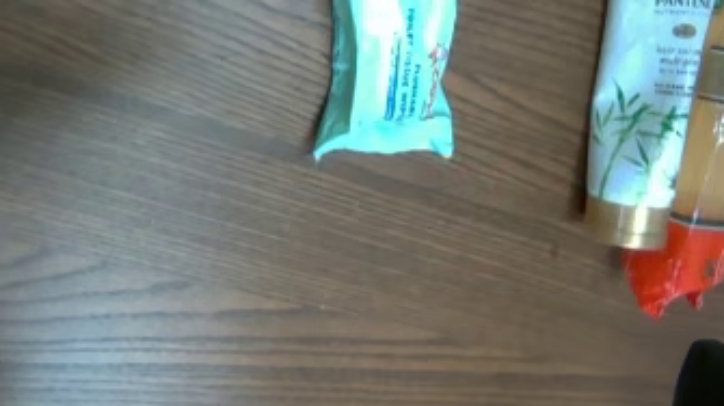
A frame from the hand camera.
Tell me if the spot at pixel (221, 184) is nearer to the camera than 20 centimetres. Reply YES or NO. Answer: NO
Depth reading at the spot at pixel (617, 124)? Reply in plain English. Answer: 42.6 centimetres.
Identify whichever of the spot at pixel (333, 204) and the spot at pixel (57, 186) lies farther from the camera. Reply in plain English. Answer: The spot at pixel (333, 204) is deeper.
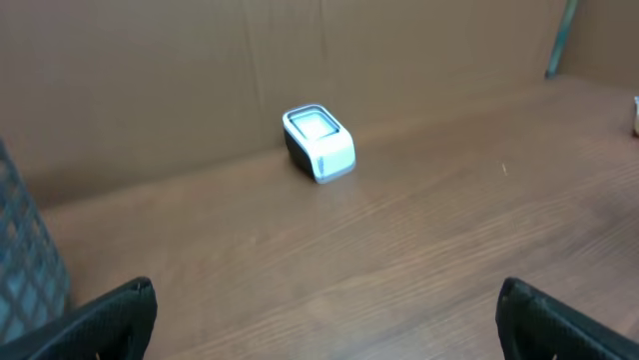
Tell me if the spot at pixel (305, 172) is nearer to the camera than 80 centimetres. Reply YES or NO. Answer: YES
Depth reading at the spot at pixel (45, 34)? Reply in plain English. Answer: 45.7 centimetres.
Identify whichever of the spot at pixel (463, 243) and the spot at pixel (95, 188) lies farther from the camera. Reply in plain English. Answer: The spot at pixel (95, 188) is deeper.
